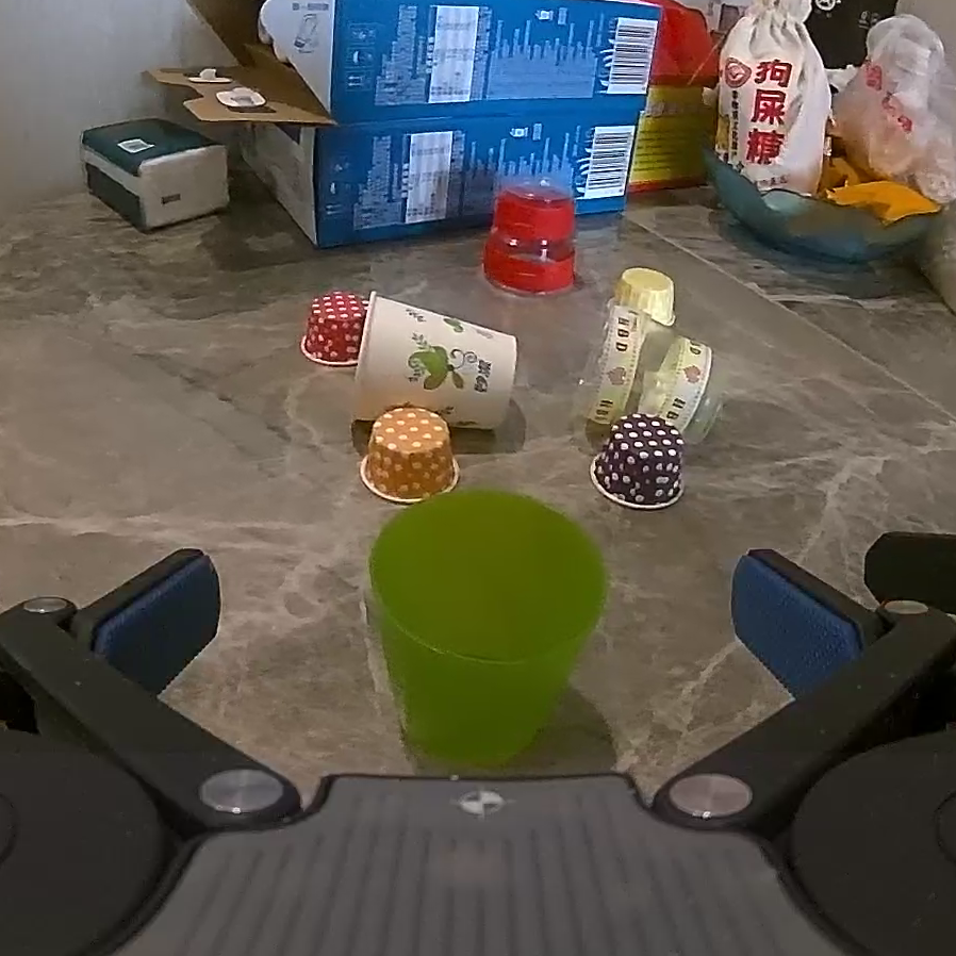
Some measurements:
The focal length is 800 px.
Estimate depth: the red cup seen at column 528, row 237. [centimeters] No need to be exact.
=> about 54 cm
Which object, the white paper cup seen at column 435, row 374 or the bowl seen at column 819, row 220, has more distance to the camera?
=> the bowl
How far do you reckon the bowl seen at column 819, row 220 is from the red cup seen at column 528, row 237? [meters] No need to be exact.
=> about 0.26 m
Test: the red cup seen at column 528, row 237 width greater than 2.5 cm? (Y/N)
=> Y
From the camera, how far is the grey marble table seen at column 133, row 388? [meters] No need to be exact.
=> about 0.43 m
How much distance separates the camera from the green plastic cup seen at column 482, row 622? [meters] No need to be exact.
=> about 0.25 m
